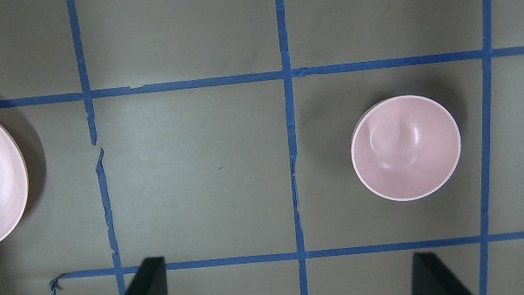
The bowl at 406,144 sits 374 millimeters from the gripper's fingertips.
